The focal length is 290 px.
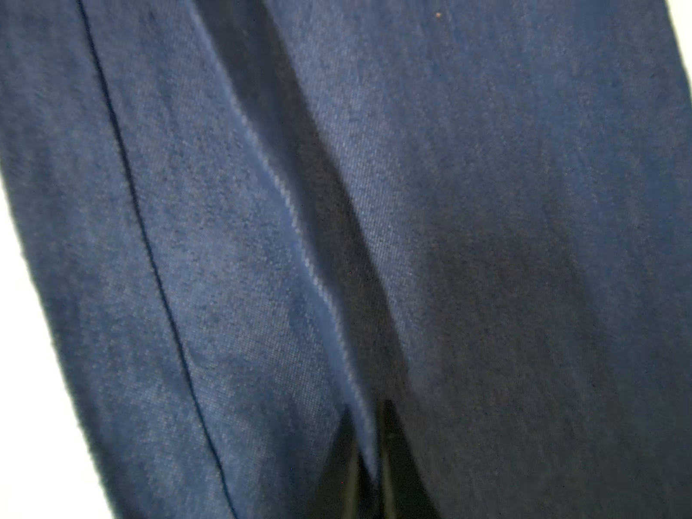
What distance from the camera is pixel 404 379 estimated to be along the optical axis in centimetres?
9.6

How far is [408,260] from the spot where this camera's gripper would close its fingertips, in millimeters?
51

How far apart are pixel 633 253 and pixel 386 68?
119 mm

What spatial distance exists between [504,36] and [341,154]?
75 mm

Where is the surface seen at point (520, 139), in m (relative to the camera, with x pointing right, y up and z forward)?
(0.065, 0.042, 0.103)

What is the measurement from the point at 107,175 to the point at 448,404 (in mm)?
121

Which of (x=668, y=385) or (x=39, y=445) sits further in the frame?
(x=668, y=385)

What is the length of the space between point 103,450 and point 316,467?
0.193 ft

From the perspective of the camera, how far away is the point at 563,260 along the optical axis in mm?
106

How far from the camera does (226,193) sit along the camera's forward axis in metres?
0.087

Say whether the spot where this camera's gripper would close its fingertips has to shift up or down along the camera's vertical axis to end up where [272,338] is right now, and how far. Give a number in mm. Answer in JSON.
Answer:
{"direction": "up", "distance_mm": 26}

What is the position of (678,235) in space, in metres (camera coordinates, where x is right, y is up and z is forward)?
(0.140, 0.010, 0.112)

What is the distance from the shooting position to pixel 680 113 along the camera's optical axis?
0.111 meters

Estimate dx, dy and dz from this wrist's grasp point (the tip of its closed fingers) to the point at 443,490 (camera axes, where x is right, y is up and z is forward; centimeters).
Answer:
(2.7, -2.4, 0.2)

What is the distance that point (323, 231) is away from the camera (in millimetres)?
91

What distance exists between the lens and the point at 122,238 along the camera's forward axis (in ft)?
0.275

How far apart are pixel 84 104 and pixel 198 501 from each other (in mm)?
108

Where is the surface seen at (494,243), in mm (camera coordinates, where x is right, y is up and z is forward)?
(54, 6, 102)

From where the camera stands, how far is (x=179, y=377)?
87 mm

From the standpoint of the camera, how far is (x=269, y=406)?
0.090 m

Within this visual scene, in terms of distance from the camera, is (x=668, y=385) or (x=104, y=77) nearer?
(x=104, y=77)

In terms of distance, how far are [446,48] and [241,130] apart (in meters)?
0.074

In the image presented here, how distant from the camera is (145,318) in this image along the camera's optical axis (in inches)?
3.37

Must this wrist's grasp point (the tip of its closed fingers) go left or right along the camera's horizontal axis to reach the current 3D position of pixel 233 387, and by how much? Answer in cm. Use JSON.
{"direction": "left", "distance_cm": 3.8}

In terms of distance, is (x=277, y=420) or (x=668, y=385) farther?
(x=668, y=385)
